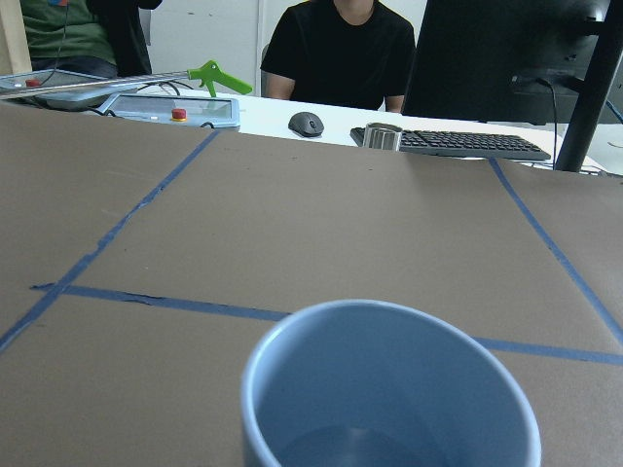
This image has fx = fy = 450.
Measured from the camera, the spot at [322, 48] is 1425 mm away.
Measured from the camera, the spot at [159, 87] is 1166 mm away.
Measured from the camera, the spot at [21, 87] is 1034 mm away.
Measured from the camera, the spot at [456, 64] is 674 mm away.
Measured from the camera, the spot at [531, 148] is 1045 mm away.
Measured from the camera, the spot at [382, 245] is 407 mm away.
